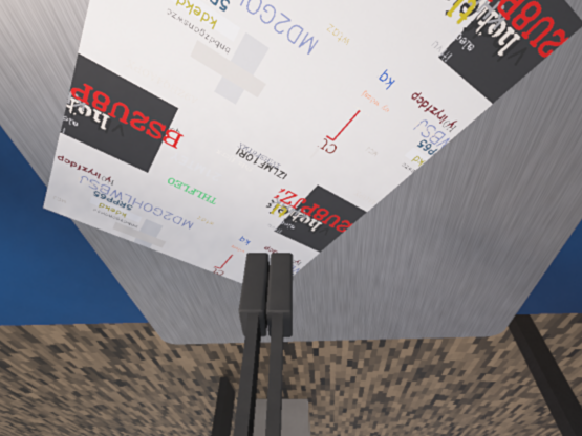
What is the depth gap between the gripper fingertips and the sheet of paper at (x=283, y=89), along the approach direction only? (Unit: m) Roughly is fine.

0.10 m ahead.

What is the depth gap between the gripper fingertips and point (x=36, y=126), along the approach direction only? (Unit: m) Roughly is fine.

0.10 m ahead.

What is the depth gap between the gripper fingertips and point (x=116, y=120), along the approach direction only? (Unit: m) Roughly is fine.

0.10 m ahead.

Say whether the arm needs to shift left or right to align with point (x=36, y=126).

Confirmed: left.

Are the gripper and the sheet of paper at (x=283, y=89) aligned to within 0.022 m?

No

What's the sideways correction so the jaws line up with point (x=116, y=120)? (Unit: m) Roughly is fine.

Roughly 0.10 m left for point (x=116, y=120).

